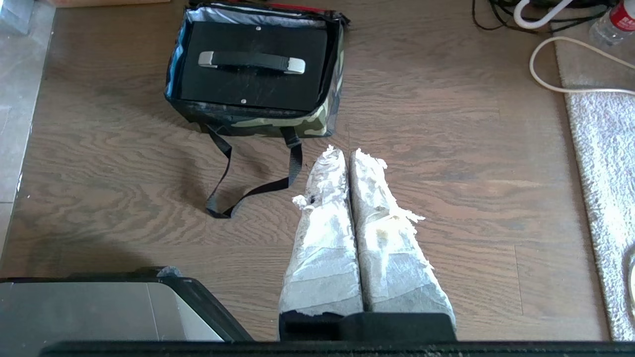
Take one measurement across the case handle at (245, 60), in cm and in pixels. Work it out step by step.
True size ≈ 20.0 cm
Endpoints: (199, 57), (305, 65)
Apparent size = √((305 − 199)² + (65 − 57)²) = 106 px
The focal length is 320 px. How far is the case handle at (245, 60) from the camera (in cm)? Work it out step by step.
Depth = focal length × true size / apparent size = 320 × 20.0 / 106 = 60.4 cm
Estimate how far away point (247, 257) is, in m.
0.660
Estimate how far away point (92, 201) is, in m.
0.708
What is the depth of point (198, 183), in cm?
70.0
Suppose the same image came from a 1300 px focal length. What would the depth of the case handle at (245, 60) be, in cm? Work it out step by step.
Depth = focal length × true size / apparent size = 1300 × 20.0 / 106 = 245.3 cm
